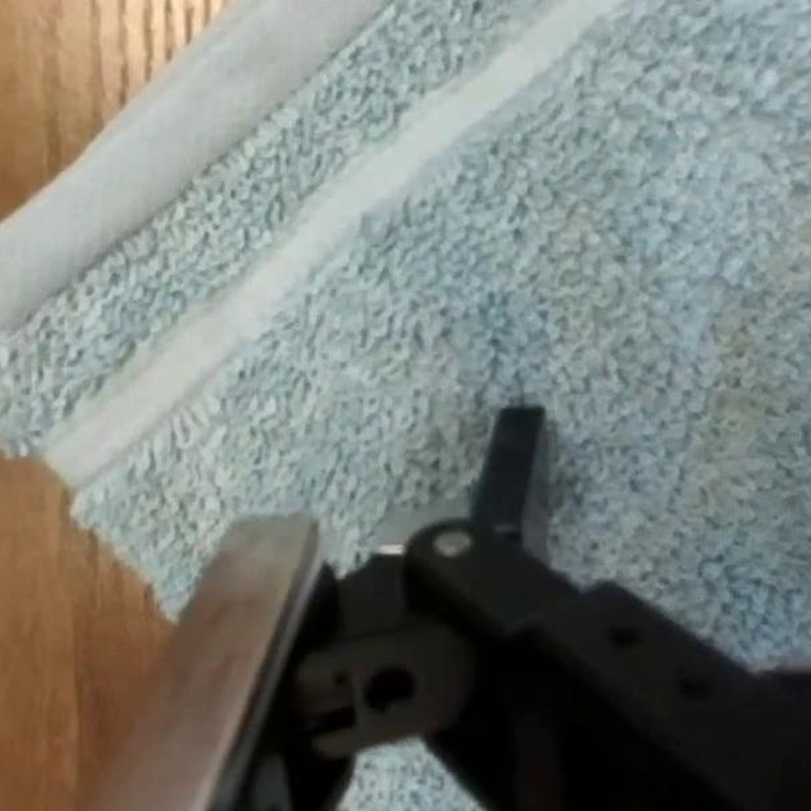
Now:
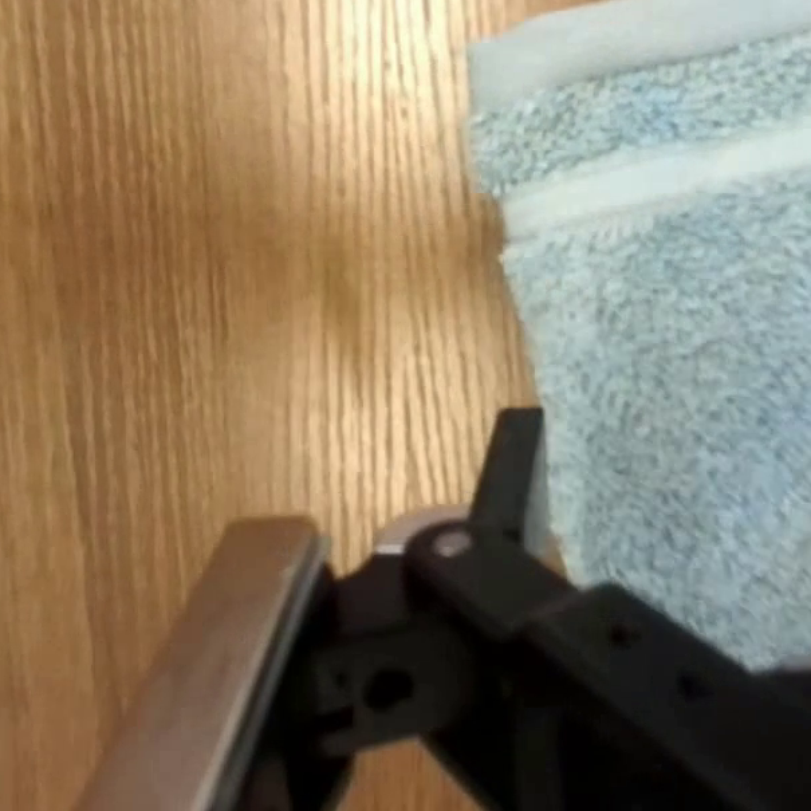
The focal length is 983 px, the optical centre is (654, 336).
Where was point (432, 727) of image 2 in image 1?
on the gripper
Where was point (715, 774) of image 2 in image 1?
on the gripper
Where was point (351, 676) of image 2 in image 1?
on the gripper
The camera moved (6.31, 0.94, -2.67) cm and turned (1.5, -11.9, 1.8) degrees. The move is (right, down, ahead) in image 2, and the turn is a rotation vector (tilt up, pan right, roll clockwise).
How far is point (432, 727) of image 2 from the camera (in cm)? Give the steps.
Match in image 1: it moves with the camera, so can't triangulate
Depth by eye ≈ 10.5 cm
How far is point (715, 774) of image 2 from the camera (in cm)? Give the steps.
Match in image 1: it moves with the camera, so can't triangulate
Depth by eye ≈ 7.2 cm
